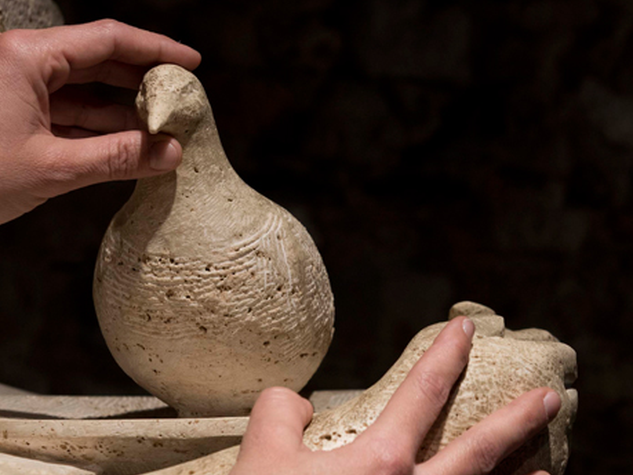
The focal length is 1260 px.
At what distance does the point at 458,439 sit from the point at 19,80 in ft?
1.44

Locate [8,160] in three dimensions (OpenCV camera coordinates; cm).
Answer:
(-23, -6, 99)

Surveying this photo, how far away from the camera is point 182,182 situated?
3.20 feet

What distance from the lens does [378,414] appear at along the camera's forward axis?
87cm

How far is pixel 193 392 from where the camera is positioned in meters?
1.04

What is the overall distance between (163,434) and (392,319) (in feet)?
4.24

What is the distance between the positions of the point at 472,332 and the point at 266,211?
0.63ft

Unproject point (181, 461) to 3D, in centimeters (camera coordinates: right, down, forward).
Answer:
(-10, 17, 98)

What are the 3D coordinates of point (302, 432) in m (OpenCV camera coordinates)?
(-0.01, 0.13, 0.86)

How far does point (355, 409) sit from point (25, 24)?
2.09 ft

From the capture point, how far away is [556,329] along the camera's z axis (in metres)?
2.21

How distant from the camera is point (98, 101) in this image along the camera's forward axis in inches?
43.9

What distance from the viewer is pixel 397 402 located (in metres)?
0.84

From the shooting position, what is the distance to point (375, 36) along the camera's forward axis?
2251 millimetres

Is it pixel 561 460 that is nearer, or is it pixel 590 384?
pixel 561 460

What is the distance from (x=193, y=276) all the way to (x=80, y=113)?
0.22 meters

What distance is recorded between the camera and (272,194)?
2280mm

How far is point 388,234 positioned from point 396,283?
0.09 meters

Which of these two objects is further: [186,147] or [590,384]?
[590,384]

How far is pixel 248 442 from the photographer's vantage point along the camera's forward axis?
83 centimetres
